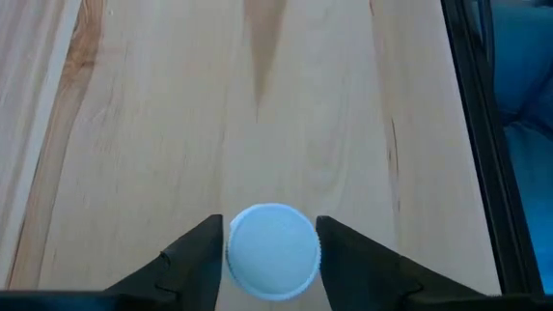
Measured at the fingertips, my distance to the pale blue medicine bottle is 1.0 in.
